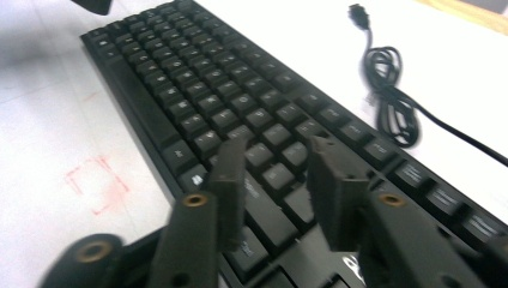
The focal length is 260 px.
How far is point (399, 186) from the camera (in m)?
0.145
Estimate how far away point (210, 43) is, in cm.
23.5
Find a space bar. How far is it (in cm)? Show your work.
Position in the image: (157, 126)
Endpoints: (132, 109), (151, 96)
Span in the image = sqrt((151 - 132)^2 + (109 - 96)^2) = 23 px
True span ≈ 1.6 cm
Depth = focal length * true span / span in the image = 260 * 1.6 / 23 = 18.1 cm
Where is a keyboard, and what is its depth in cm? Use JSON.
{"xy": [205, 91], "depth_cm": 19.5}
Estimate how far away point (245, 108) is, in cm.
18.1
